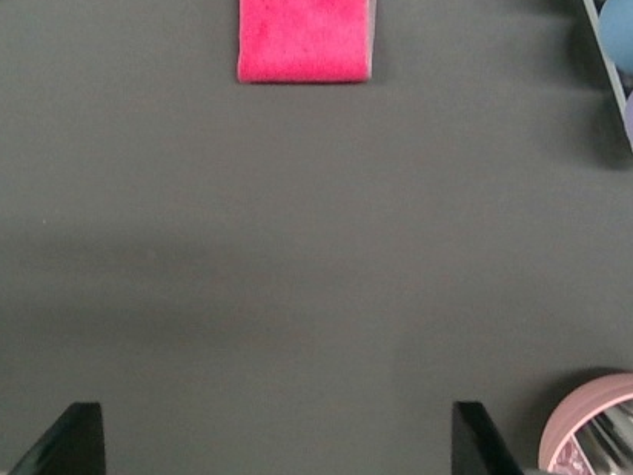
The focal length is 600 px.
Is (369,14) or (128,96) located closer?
(369,14)

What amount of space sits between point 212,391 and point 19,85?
1.202ft

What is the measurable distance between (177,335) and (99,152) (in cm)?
20.4

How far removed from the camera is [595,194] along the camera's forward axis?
22.78 inches

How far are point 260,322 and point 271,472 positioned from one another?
17.9 centimetres

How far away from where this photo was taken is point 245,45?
1.743ft

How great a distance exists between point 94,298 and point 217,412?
0.588 feet

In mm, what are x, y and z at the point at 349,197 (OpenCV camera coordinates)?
(32, -40, 583)

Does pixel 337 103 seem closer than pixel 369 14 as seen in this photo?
No

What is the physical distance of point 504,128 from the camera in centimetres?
56.3

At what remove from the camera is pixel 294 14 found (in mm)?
521

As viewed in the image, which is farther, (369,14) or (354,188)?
(354,188)

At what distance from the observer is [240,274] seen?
0.607 metres

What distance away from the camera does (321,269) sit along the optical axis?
604 mm

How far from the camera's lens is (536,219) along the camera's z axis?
0.586 meters

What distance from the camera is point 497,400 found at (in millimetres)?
638

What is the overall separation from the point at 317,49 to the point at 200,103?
123 millimetres

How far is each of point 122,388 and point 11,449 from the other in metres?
0.155

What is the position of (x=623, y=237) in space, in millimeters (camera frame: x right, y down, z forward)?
(302, 0, 589)

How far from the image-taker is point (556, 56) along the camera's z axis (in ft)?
1.786

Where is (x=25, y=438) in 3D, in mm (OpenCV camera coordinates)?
(-325, 224, 663)
